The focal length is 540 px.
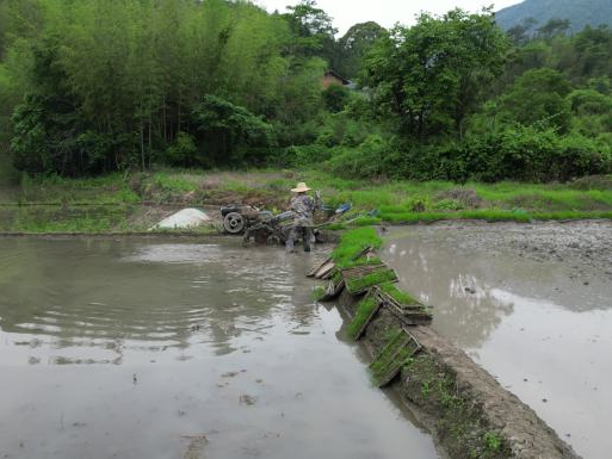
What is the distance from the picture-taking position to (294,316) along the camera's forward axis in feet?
23.1

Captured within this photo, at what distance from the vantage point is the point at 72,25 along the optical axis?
1931 cm

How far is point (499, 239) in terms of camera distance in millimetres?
11539

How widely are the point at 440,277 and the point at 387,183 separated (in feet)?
36.2

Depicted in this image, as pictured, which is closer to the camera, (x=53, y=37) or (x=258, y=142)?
(x=53, y=37)

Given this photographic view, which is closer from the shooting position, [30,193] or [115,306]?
[115,306]

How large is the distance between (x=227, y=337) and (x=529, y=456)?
364cm

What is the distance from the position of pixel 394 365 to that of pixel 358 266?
120 inches

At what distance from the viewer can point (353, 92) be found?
3308 centimetres

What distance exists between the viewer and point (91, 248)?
11610 millimetres

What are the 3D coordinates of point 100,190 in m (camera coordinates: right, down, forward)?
(-8.02, -1.54, 20.74)

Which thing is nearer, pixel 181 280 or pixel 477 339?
pixel 477 339

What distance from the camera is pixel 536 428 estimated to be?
3.61 m

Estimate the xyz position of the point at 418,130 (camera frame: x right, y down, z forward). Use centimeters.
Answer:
(424, -377, 2092)

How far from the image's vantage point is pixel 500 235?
1199 cm

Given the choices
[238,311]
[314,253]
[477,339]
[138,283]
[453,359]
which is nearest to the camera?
[453,359]

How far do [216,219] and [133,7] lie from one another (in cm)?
1058

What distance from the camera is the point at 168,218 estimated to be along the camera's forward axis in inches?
568

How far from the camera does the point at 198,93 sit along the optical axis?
74.9ft

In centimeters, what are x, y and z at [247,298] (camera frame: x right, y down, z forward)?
(-84, 99, 773)

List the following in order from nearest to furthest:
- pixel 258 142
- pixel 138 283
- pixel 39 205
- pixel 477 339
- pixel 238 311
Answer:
pixel 477 339, pixel 238 311, pixel 138 283, pixel 39 205, pixel 258 142

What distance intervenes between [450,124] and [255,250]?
38.5 ft

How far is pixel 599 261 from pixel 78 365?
26.2 feet
